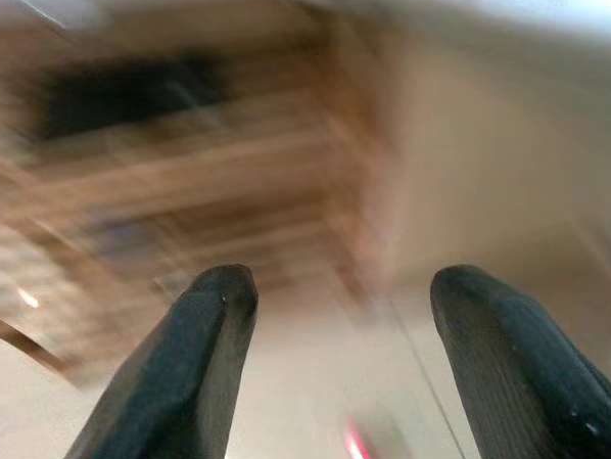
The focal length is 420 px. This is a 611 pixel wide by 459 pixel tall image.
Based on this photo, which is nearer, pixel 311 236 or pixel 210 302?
pixel 210 302

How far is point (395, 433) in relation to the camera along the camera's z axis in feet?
2.459

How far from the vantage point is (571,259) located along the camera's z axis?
843 mm

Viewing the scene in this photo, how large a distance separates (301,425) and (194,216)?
435mm

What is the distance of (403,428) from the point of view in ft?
2.478

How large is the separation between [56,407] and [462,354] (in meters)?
0.925

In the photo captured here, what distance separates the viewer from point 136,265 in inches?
31.55

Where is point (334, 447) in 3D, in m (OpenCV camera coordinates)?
(0.053, 0.392, 0.741)

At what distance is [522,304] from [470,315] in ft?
0.039

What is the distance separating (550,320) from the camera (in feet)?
0.222

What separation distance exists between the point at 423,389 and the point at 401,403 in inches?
2.04

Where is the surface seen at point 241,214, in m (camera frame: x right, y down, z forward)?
(-0.119, -0.028, 0.788)

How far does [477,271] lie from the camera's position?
89 millimetres

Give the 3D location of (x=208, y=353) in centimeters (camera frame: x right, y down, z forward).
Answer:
(-1.5, 1.9, 6.3)

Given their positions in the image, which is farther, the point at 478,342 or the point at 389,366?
the point at 389,366

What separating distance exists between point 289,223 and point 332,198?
0.354ft

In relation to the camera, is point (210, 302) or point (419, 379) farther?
point (419, 379)

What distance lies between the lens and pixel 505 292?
0.245ft

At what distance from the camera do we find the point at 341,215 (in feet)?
2.509

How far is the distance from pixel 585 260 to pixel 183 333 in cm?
100.0

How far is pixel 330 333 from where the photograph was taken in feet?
2.852
